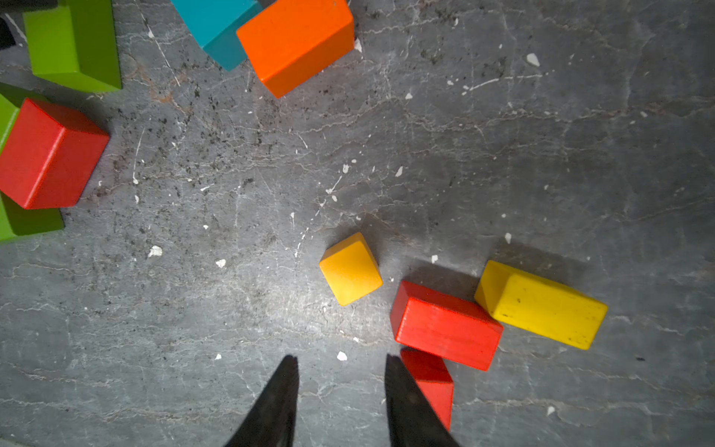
(1) What advance is still needed to bring the fingertips level with the orange bar?
A. 5.7 centimeters B. 17.0 centimeters C. 9.9 centimeters
Solution: C.
(2) Estimate the sideways and vertical offset of the green block located at [70, 31] from the gripper's line of sight.
A. left: 15.8 centimeters, then up: 11.6 centimeters B. right: 15.8 centimeters, then up: 11.6 centimeters C. right: 15.8 centimeters, then down: 11.6 centimeters D. left: 15.8 centimeters, then down: 11.6 centimeters
Solution: A.
(3) Horizontal and vertical move so the jaws point at the orange bar?
A. right: 2.7 centimeters, then up: 11.2 centimeters B. right: 2.7 centimeters, then down: 11.2 centimeters C. left: 2.7 centimeters, then down: 11.2 centimeters D. left: 2.7 centimeters, then up: 11.2 centimeters
Solution: D.
(4) Relative to where the hand is now, is the yellow block located at [532, 303] left or right?
A. left B. right
Solution: B.
(5) How far is the orange-yellow cube located at [348, 266] from the end effector fingertips?
A. 11.4 centimeters B. 21.1 centimeters C. 6.1 centimeters
Solution: C.
